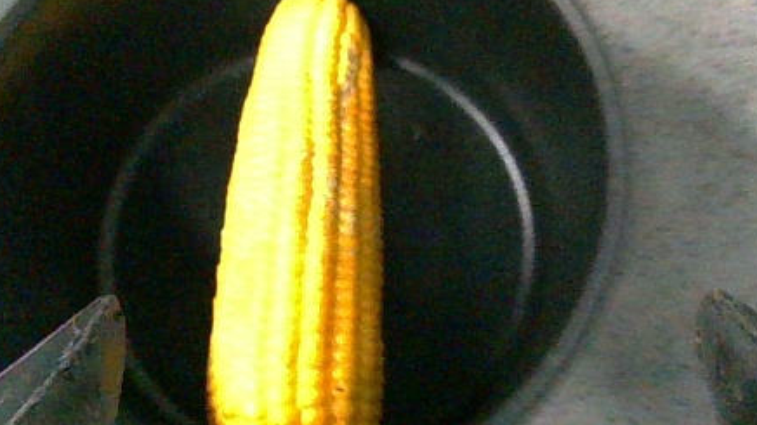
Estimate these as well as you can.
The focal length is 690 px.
Question: For the fingers to point straight at the corn @ (294,358), how much horizontal and vertical travel is needed? Measure in cm.
Answer: left: 2 centimetres and down: 7 centimetres

Question: My fingers vs the pot @ (85,141): how far apart, left to right? Measure in cm.
Answer: left: 10 centimetres

Question: Distance of the pot @ (85,141) from the lens? Measure in cm.
Answer: 23 centimetres

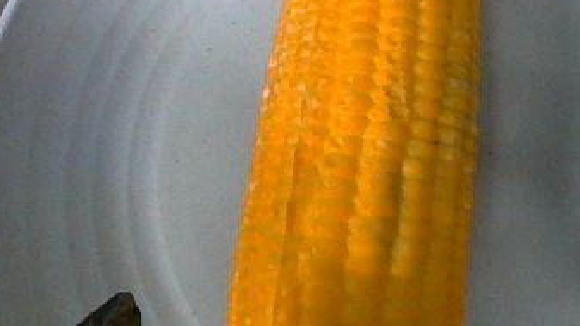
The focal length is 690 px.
Question: My fingers vs the corn @ (351,250): how far apart, left to right? Measure in cm.
Answer: left: 1 centimetre

Question: Distance of the corn @ (351,250) from the lens? Measure in cm.
Answer: 13 centimetres

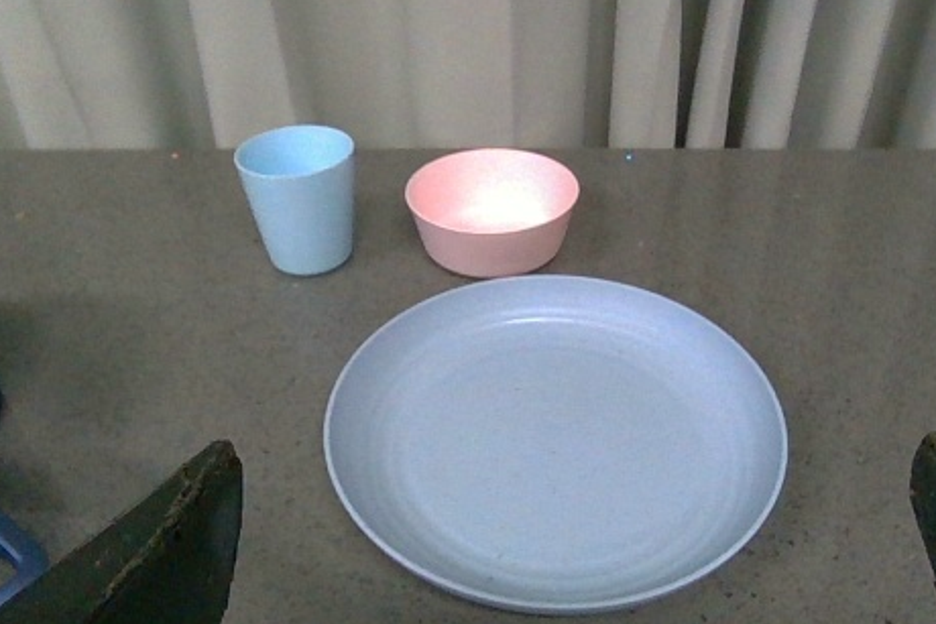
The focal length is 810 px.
Question: Distance of the plate @ (554,442) from the lens? Measure in cm.
Answer: 42 centimetres

